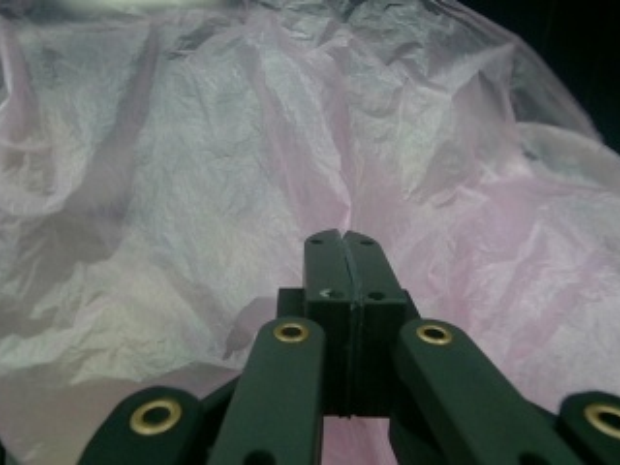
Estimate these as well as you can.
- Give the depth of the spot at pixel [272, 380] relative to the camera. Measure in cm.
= 6.1
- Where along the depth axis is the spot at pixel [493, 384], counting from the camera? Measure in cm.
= 6.1
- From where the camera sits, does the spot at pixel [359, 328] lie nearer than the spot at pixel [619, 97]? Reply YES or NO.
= YES
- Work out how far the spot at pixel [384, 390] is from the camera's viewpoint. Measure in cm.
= 8.2
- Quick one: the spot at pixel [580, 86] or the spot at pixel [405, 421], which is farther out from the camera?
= spot at pixel [580, 86]
